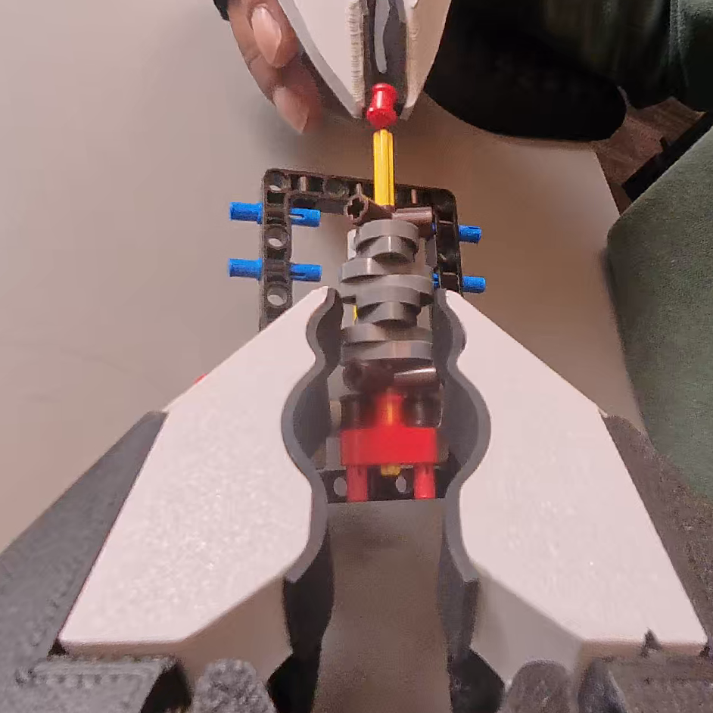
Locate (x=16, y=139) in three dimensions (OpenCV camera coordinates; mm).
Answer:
(-102, -66, 191)

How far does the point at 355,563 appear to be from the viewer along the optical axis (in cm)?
17.5

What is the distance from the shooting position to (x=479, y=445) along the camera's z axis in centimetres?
9.1

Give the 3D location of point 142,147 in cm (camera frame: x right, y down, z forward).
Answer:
(-7.1, -7.2, 21.1)

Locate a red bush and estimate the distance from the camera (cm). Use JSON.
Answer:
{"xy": [381, 105], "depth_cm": 15.4}

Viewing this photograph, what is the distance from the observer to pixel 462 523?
3.01 inches

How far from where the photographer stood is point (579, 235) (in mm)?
318

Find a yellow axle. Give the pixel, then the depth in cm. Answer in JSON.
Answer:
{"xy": [382, 166], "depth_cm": 15.3}

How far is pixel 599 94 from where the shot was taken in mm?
358

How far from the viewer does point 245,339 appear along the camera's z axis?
0.636 feet

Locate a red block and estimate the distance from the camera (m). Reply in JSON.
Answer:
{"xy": [387, 440], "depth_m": 0.137}

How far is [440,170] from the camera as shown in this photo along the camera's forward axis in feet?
0.940

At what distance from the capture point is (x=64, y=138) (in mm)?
198
